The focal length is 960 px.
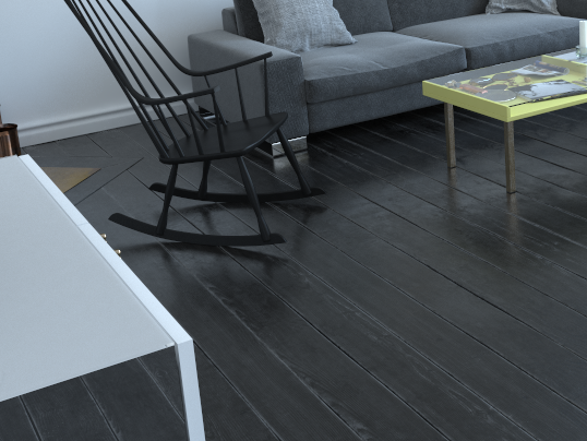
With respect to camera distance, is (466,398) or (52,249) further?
(52,249)

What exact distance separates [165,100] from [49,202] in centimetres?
634

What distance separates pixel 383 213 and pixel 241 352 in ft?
3.71

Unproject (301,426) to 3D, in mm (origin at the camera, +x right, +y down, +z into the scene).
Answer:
(24, 523, 2582)

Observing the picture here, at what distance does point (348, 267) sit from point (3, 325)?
6.19 m

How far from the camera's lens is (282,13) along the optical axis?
5007mm

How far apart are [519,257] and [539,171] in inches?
35.3

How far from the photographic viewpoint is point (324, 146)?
4.79m

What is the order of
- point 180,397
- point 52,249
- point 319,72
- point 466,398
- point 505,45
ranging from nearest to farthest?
point 180,397, point 466,398, point 319,72, point 505,45, point 52,249

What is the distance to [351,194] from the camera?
4.12m

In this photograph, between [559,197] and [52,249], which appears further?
[52,249]

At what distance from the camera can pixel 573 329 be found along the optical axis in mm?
2883

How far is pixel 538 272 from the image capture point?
3253 mm

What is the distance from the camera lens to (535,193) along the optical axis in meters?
3.92

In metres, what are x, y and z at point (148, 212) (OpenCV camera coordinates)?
(-0.61, -0.04, 4.16)

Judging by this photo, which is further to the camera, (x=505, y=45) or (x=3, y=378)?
(x=3, y=378)

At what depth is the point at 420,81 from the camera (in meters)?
4.95

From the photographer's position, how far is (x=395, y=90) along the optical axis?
4.89 metres

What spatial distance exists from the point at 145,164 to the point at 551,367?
264 cm

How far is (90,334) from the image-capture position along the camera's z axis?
8801 mm

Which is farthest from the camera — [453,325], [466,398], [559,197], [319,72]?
[319,72]

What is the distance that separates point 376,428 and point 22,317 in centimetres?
695

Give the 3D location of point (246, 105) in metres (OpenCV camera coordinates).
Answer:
(-0.24, -0.57, 4.80)
